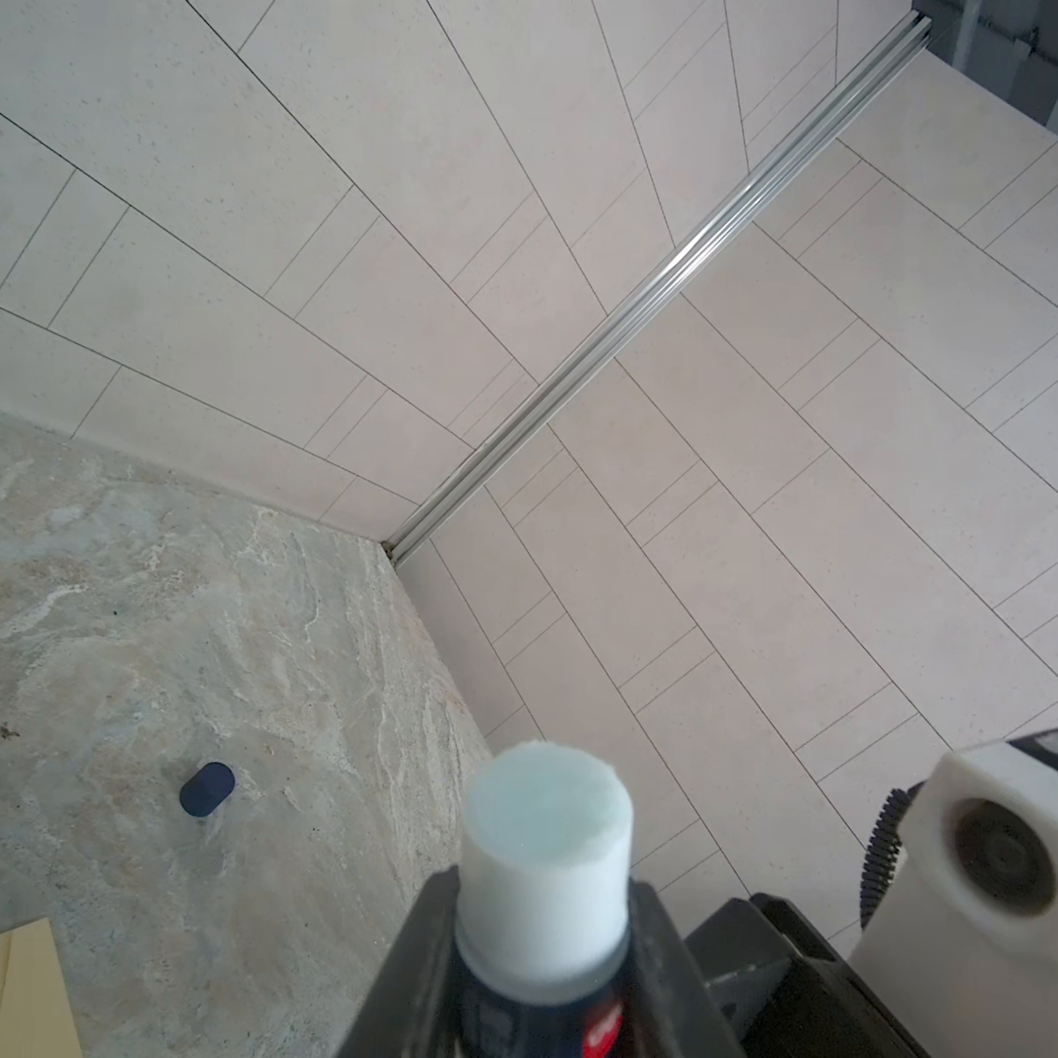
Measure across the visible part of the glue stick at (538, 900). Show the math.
True size ~ 2.2 cm
Edge pixels: (457, 898), (626, 904)
Size in the image = sqrt((626 - 457)**2 + (904 - 898)**2) = 169 px
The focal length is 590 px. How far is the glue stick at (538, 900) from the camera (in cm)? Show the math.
Distance = focal length * true size / size in the image = 590 * 2.2 / 169 = 7.7 cm
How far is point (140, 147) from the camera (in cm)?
43.9
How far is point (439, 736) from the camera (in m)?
0.69
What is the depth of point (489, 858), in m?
0.07
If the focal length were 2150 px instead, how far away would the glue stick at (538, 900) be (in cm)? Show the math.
Distance = focal length * true size / size in the image = 2150 * 2.2 / 169 = 28.0 cm
